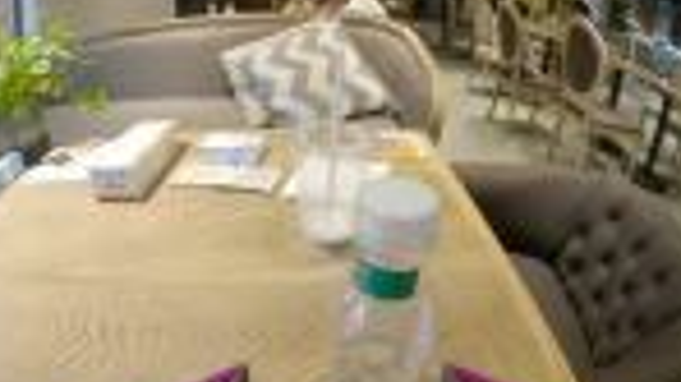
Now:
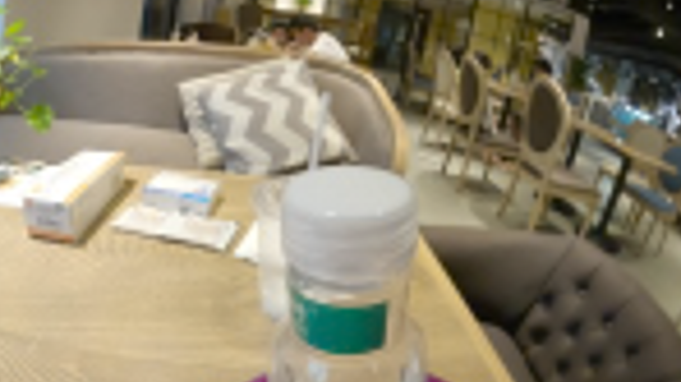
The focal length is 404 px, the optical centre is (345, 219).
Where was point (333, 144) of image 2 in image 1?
[375, 96]
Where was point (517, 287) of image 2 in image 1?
[554, 219]
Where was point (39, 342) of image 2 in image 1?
[112, 281]
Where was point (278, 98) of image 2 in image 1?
[318, 58]
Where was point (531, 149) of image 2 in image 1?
[573, 90]
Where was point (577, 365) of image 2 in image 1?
[611, 295]
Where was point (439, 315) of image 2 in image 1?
[462, 235]
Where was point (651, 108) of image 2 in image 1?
out of view
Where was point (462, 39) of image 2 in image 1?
out of view
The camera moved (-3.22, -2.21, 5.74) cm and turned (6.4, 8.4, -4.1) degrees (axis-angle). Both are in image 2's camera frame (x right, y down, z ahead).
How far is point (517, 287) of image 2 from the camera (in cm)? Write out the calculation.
Same point in image 1: (554, 219)
Lens distortion: too large to triangulate
Estimated depth ≈ 76.5 cm
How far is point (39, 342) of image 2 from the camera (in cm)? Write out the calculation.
Same point in image 1: (112, 281)
Lens distortion: too large to triangulate
Estimated depth ≈ 24.2 cm
